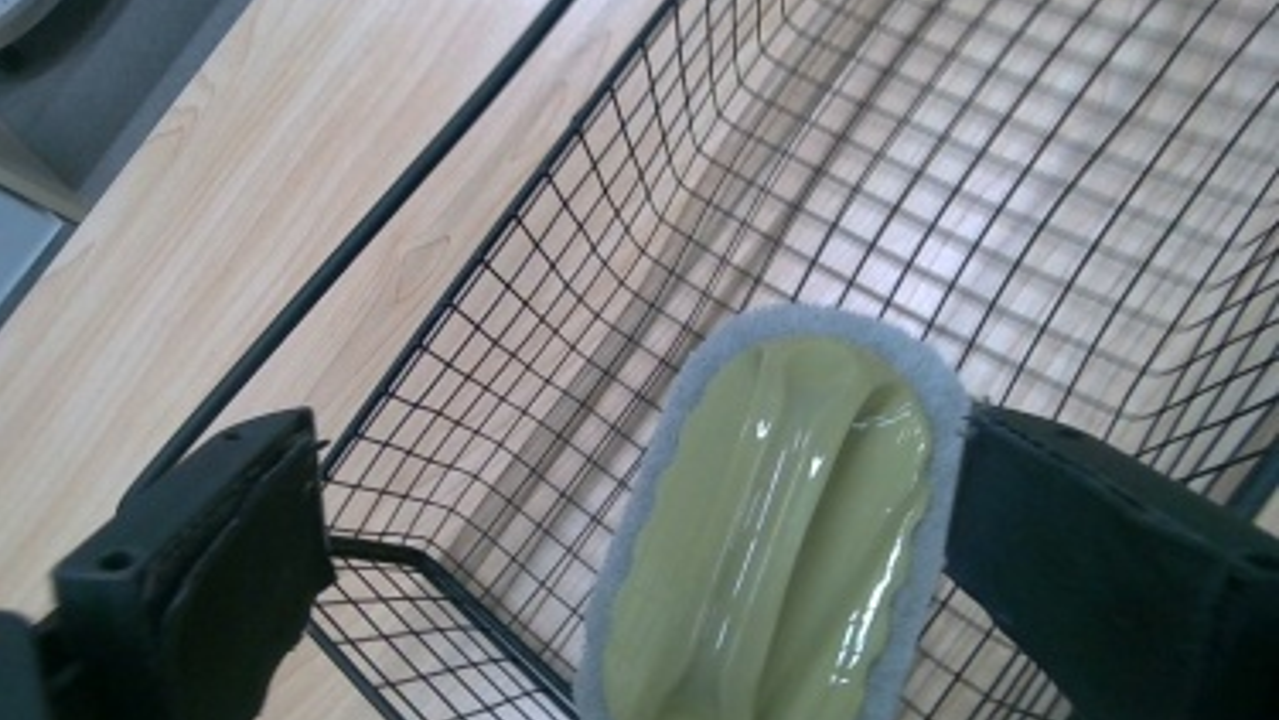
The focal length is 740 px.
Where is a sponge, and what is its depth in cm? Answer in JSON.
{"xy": [765, 592], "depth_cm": 16.0}
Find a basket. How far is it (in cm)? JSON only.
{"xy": [970, 165], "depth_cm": 21.8}
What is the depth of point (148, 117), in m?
1.34
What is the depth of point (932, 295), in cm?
21.2
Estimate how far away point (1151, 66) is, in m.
0.21
